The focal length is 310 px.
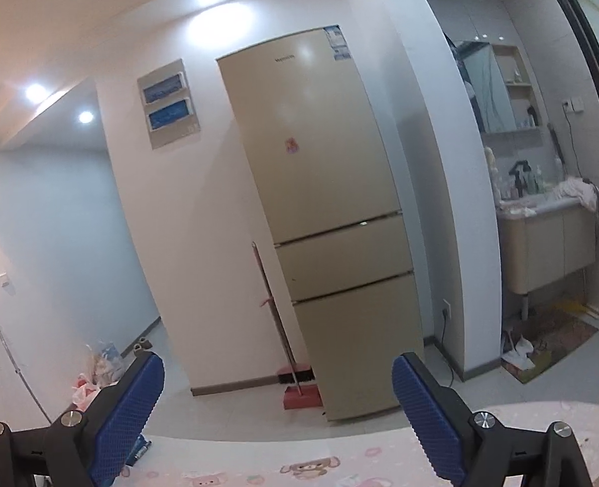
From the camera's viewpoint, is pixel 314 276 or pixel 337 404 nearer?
pixel 314 276

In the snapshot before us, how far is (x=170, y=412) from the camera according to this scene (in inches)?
67.81

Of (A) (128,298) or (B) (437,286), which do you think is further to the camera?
(A) (128,298)

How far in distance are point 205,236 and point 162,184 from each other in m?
0.41

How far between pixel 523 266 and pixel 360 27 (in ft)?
5.22

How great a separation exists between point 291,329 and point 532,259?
52.57 inches

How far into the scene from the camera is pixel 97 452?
2.16 inches

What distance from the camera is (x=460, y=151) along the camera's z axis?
1182 mm

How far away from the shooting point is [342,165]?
3.742 feet

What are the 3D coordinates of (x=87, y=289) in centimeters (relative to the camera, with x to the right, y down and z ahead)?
(-210.8, 42.5, 252.1)

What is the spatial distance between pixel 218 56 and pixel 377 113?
0.97m

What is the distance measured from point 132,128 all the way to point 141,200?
1.540 ft

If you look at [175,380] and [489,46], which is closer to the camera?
[489,46]

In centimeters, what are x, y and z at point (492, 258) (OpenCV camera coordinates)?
(91.7, 5.3, 125.8)

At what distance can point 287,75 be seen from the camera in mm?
1081

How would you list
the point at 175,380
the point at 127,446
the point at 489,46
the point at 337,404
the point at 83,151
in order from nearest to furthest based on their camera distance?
the point at 127,446 < the point at 337,404 < the point at 489,46 < the point at 175,380 < the point at 83,151

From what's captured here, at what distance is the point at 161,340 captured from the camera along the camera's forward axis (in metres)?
3.11

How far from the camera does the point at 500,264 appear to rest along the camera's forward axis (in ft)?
4.15

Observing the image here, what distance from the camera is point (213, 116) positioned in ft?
5.23

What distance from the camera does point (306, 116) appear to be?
3.646ft

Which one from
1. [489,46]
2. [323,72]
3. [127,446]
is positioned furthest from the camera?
[489,46]

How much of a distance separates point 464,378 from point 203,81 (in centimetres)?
219.6

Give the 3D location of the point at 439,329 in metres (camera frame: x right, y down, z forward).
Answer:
(0.854, 0.503, 1.677)
